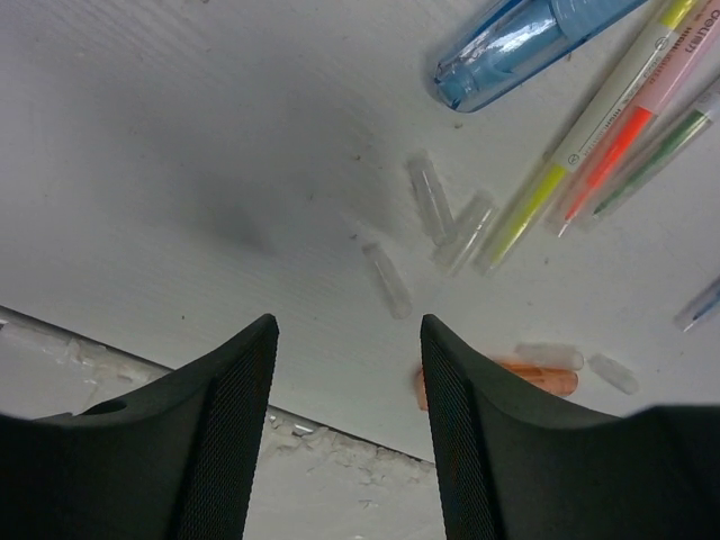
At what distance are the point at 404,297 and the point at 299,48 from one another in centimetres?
10.5

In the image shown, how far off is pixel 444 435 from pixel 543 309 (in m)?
0.12

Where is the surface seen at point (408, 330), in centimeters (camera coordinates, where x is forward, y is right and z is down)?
(20.3, 1.9, 2.6)

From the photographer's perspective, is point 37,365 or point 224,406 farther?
point 37,365

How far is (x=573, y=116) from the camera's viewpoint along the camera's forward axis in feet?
0.49

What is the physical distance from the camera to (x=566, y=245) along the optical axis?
183 millimetres

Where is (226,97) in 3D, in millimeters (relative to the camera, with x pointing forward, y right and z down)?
(137, -44, -55)

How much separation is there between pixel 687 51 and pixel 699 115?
2.7 cm

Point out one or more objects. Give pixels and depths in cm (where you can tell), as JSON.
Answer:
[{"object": "orange capsule", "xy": [529, 377]}, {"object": "blue capsule", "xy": [529, 39], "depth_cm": 12.3}]

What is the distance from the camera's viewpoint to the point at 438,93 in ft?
0.47

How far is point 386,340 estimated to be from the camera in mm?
206

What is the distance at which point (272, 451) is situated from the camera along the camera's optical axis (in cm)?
24.0

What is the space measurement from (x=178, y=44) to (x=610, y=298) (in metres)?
0.20

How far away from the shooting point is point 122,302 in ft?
0.59

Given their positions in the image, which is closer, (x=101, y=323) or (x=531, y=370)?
(x=101, y=323)

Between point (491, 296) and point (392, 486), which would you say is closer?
point (491, 296)

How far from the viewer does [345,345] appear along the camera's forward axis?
0.675 feet

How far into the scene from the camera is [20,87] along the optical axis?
0.428 ft
